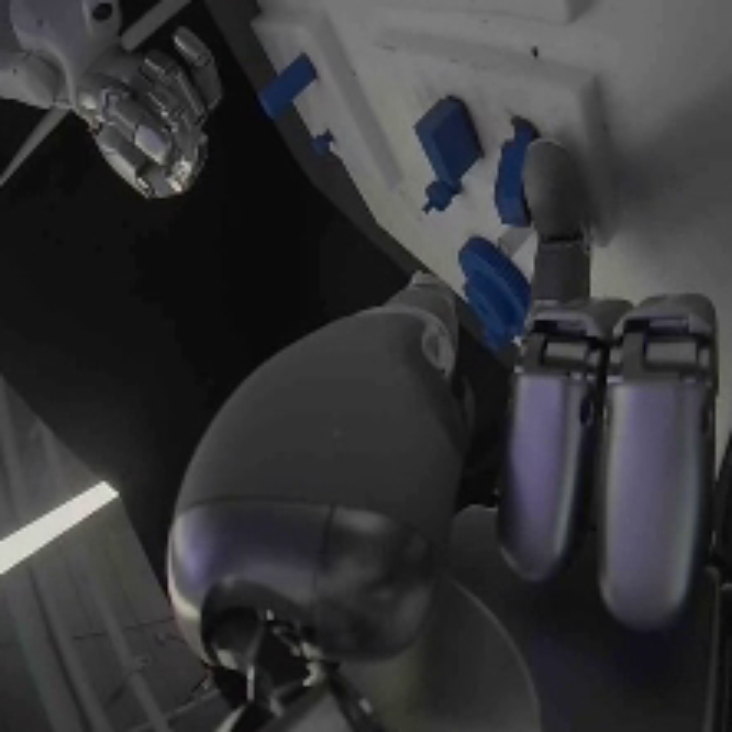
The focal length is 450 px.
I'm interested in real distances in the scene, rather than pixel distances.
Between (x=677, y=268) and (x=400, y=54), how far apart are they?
0.124m

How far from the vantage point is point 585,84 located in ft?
0.308

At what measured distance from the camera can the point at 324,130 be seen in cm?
33.5

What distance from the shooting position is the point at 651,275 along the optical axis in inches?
5.11

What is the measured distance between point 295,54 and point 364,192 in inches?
6.69

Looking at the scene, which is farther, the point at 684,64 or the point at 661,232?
the point at 661,232

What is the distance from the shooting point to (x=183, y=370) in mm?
1028

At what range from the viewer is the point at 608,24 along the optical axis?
8.0 centimetres

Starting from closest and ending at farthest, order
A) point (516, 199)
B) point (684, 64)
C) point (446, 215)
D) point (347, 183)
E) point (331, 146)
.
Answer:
point (684, 64) < point (516, 199) < point (446, 215) < point (331, 146) < point (347, 183)

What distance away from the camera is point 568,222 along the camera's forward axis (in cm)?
11.3

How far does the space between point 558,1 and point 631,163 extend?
0.047 metres

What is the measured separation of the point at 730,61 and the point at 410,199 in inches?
10.18

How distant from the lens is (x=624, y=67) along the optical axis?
85 mm

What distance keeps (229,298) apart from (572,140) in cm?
87.7

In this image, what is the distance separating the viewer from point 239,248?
0.901m

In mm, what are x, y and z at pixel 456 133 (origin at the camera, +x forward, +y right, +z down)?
(151, 31, -67)

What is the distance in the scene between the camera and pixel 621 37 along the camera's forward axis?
0.079 metres

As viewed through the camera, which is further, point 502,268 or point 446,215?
point 446,215

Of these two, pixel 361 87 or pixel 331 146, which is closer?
pixel 361 87

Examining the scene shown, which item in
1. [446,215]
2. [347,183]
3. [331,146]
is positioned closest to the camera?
[446,215]

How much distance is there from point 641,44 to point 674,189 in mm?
37

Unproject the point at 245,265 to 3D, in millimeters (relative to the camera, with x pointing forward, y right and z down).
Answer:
(898, -247, -154)

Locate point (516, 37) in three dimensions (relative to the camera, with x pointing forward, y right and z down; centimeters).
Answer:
(11.1, 4.2, -7.7)
